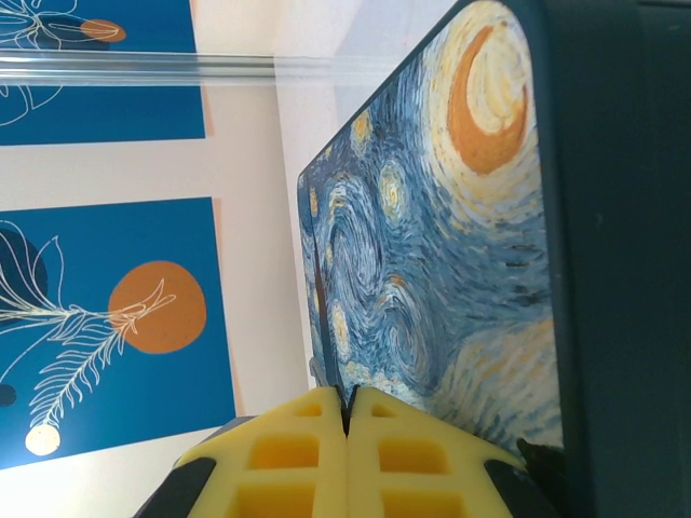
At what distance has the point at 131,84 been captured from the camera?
740mm

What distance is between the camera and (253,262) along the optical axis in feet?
2.569

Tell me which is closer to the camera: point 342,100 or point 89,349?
point 342,100

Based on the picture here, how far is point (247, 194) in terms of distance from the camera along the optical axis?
78.6 cm

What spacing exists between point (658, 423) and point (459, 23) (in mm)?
65

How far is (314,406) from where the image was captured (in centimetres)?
8.1

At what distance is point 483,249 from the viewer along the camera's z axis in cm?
6.7

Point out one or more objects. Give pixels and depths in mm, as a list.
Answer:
- Starry Night tin (452, 248): 75 mm

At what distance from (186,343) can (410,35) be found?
0.661m

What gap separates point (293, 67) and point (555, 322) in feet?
1.983

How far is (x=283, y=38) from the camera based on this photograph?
638 millimetres

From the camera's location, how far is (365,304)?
119 millimetres

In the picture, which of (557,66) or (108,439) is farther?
(108,439)

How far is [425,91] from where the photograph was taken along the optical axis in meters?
0.079

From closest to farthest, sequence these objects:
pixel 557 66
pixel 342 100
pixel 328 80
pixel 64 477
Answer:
pixel 557 66
pixel 342 100
pixel 328 80
pixel 64 477

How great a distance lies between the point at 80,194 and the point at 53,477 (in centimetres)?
46.7

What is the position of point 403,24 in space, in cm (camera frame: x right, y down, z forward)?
(3.5, -13.7, 24.6)

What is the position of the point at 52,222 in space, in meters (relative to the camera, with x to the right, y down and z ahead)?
(-0.486, -0.061, 0.702)
